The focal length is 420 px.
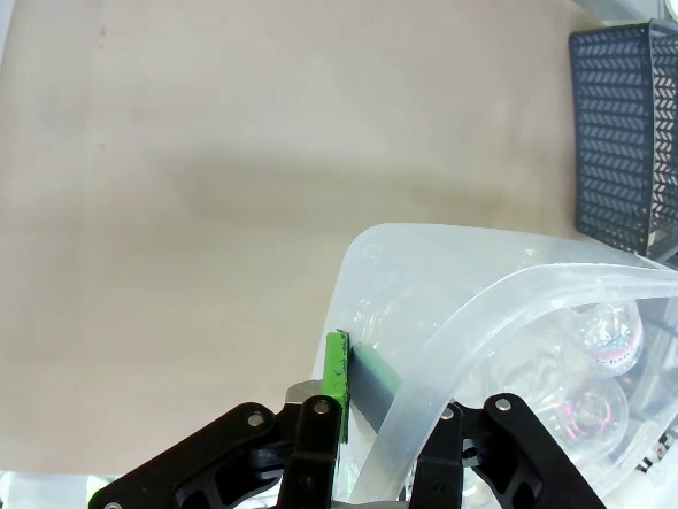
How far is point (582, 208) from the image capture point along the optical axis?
49.5cm

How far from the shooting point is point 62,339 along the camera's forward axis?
30.8cm

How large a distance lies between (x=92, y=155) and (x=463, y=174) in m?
0.350

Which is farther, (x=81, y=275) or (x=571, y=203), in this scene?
(x=571, y=203)

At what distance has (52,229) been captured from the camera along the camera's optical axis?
282 millimetres

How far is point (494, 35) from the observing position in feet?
1.259

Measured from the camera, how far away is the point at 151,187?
1.006ft

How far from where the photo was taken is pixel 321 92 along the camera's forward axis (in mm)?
337

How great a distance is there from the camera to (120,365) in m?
0.336

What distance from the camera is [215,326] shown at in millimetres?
362

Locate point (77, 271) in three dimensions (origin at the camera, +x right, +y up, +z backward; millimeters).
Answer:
(-217, -14, -300)

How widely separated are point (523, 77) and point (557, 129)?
8.8cm

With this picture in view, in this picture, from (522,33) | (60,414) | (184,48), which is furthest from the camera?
(522,33)

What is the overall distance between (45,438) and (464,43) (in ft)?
1.937

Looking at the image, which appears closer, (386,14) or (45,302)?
(45,302)

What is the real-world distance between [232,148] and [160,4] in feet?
0.448

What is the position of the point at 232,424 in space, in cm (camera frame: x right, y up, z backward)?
(-2.7, -4.4, -9.9)

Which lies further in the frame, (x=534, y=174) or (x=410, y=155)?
(x=534, y=174)

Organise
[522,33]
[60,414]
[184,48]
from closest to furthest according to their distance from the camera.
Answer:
[184,48], [60,414], [522,33]

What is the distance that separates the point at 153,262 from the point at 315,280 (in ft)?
0.485

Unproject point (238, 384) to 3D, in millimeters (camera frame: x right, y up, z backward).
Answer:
(-99, -128, -390)

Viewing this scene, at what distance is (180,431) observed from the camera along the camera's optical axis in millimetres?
380

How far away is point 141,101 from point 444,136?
280mm
